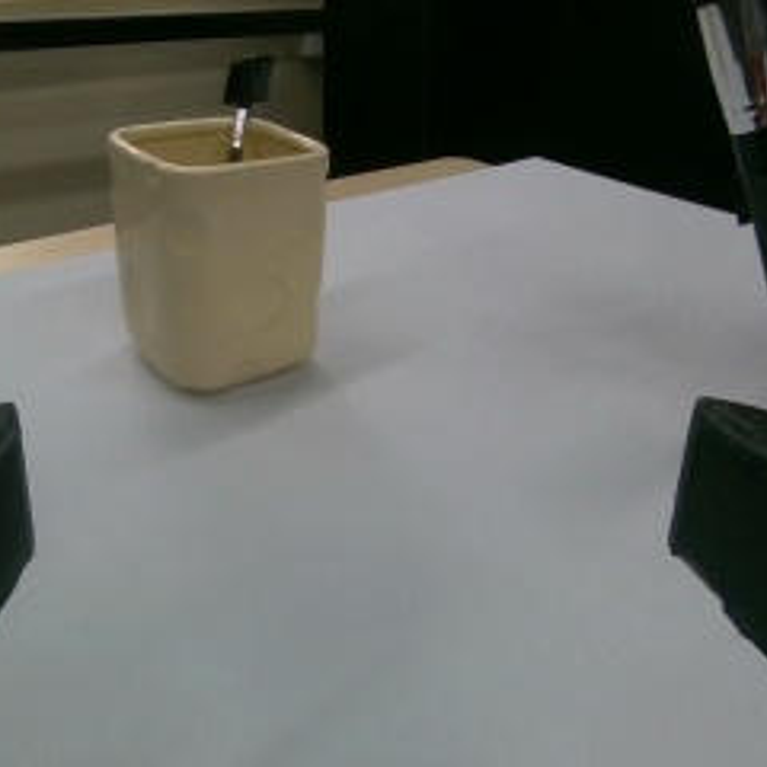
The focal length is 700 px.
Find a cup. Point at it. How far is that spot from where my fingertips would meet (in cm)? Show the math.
Where the fingertips would meet: pixel (341, 430), depth: about 11.4 cm
Cup: pixel (218, 218), depth: about 27.8 cm
Ahead = object depth - fingertip depth = 27.8 - 11.4 = 16.4 cm
Right of the fingertips: about -3.5 cm
Down from the fingertips: about -7.4 cm
Total distance = sqrt(ahead^2 + right^2 + down^2) = sqrt(16.4^2 + (-3.5)^2 + (-7.4)^2) = 18.3 cm
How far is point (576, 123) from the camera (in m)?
1.209
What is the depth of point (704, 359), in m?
0.378
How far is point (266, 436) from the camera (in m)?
0.307
